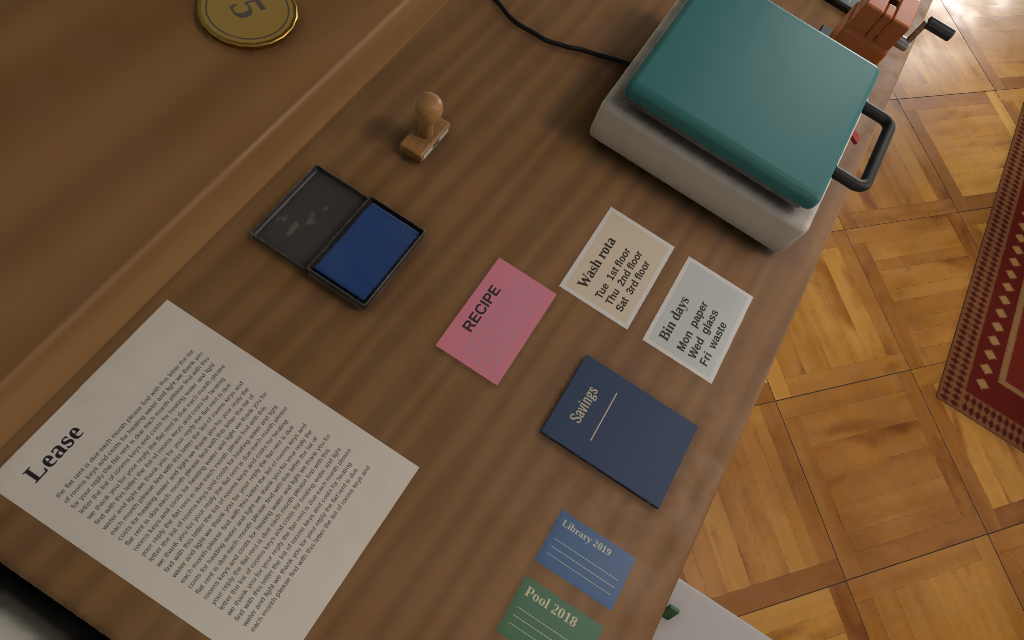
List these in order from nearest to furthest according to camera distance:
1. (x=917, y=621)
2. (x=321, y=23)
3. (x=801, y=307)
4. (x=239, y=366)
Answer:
(x=321, y=23)
(x=239, y=366)
(x=917, y=621)
(x=801, y=307)

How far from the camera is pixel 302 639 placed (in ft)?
1.807

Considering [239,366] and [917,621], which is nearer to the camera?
[239,366]

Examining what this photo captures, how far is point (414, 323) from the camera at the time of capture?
67.6cm

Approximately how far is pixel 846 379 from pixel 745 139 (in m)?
1.194

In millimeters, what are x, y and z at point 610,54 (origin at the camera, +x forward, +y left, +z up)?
(873, -133, 357)

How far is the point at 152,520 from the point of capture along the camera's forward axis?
0.562m

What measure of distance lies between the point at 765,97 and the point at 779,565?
3.686ft

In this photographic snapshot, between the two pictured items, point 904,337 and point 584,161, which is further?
point 904,337

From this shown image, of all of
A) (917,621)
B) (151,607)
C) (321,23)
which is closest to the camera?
(321,23)

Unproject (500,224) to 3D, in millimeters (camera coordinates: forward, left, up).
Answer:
(741, 13, 109)

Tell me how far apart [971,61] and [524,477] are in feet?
8.238

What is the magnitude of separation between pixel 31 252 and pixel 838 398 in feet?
5.830

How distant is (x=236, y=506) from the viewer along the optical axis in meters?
0.579

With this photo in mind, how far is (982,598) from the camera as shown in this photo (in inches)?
60.07

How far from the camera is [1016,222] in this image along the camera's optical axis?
2.007 metres

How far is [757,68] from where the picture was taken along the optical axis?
759mm

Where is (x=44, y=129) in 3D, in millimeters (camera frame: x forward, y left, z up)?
(187, 135, 55)

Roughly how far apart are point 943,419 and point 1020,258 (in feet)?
2.154

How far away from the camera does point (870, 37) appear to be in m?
0.867

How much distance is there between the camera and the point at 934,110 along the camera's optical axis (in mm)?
2133

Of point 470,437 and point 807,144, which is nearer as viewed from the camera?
point 470,437

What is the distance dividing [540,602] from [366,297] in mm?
339
